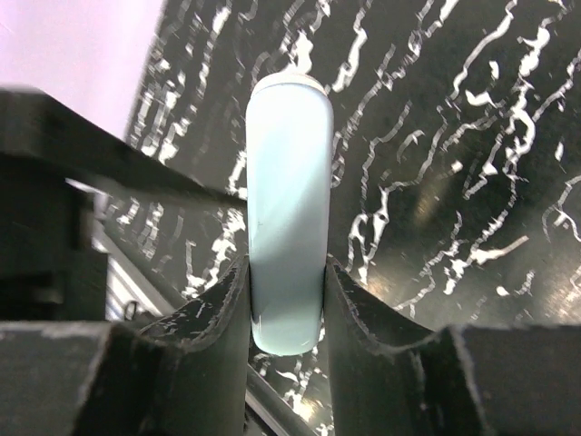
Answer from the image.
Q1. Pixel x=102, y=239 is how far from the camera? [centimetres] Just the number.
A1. 52.4

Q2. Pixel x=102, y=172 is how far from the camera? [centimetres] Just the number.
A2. 13.7

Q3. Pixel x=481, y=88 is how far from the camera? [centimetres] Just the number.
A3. 24.4

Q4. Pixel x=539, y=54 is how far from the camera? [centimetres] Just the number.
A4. 22.5

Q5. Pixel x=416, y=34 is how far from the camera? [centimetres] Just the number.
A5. 26.9

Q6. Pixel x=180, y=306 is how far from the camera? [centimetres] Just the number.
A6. 42.4

